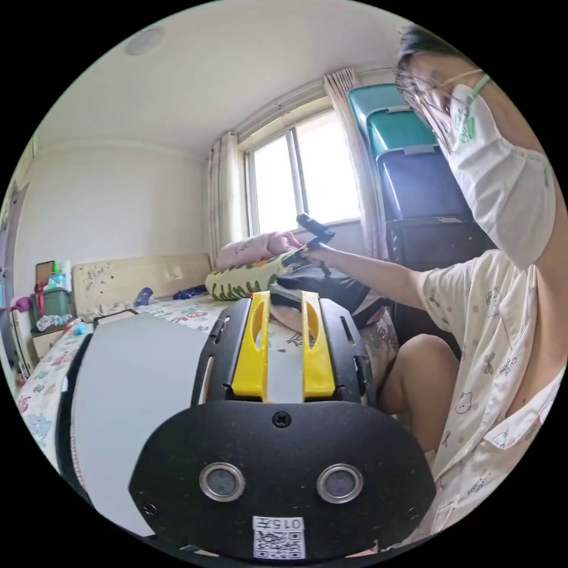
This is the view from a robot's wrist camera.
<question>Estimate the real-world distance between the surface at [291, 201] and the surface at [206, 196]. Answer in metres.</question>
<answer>1.88 m</answer>
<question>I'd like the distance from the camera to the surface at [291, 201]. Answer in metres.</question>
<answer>2.28 m</answer>
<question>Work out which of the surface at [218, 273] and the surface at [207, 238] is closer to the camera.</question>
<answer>the surface at [218, 273]</answer>
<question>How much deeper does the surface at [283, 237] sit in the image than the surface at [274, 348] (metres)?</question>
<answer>0.93 m</answer>
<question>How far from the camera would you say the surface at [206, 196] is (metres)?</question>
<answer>2.84 m</answer>
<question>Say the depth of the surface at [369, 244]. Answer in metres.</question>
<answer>1.35 m</answer>
